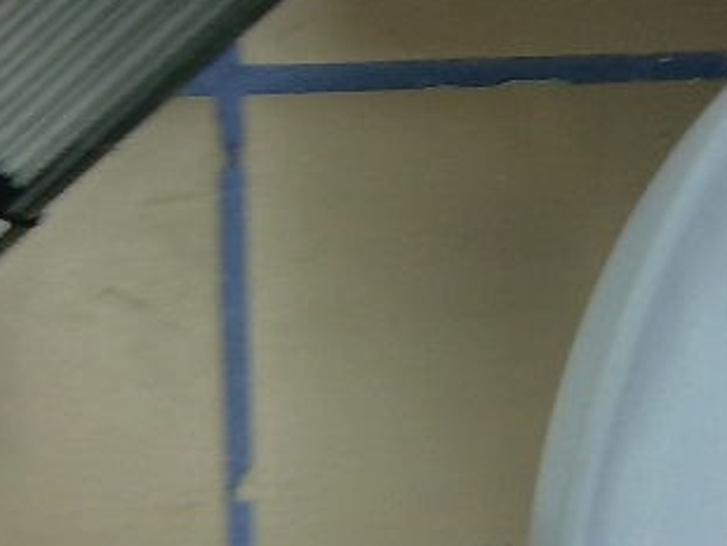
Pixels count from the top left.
In camera coordinates, the surface at (227, 377) has a depth of 40.5 centimetres.
As the crow flies, the surface at (514, 22) to the surface at (227, 377) is 16.4 centimetres.
The estimated depth of the surface at (615, 27) from the camera is 37.4 centimetres.
The distance from the camera to the surface at (50, 403) is 40.4 centimetres.
